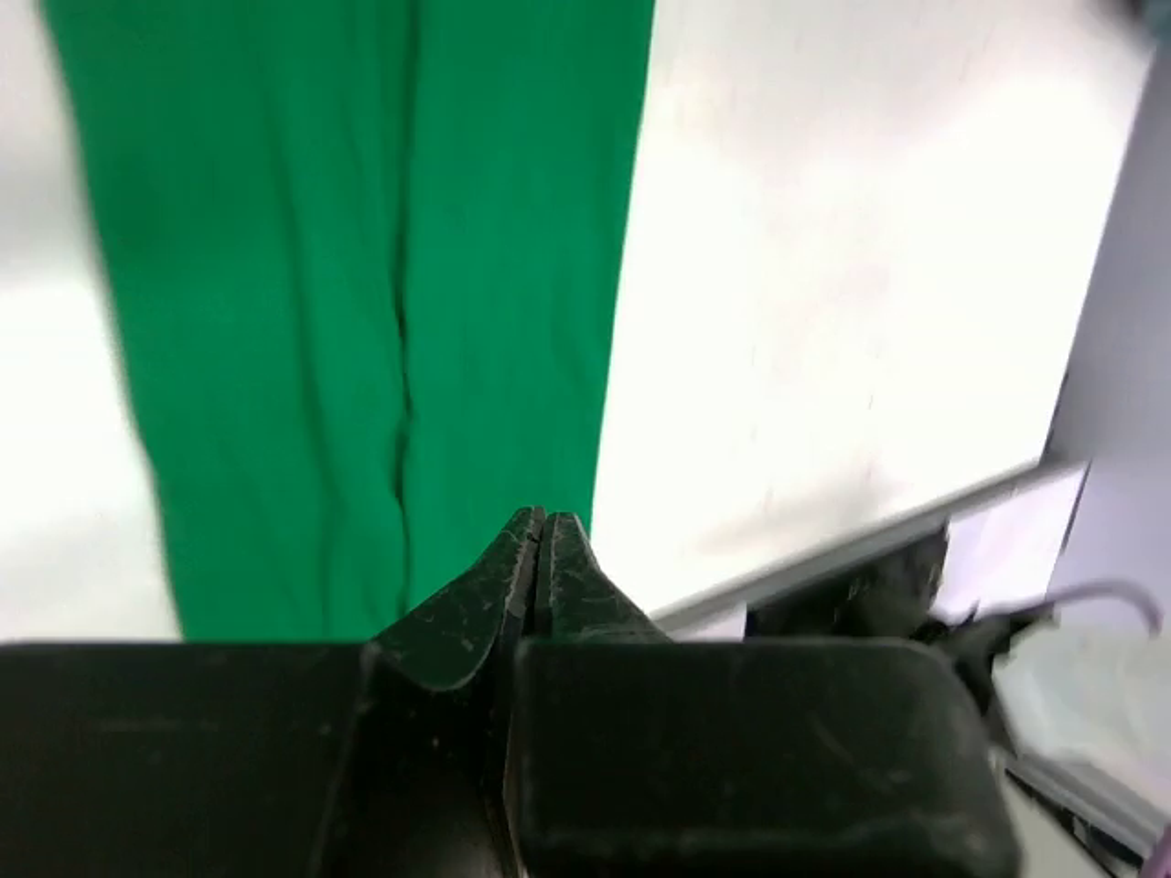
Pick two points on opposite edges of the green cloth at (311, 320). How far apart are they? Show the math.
Physical size: about 20.2 cm
Edges: (118, 320), (612, 320)
Apparent size = 612 - 118 = 494 px
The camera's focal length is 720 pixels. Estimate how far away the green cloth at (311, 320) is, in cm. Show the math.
Distance = focal length * physical size / apparent size = 720 * 20.2 / 494 = 29.4 cm
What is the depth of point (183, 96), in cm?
23.3
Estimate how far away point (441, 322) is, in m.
0.302
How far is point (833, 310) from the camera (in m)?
0.424
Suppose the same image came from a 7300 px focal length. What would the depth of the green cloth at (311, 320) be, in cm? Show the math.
Distance = focal length * physical size / apparent size = 7300 * 20.2 / 494 = 298.5 cm
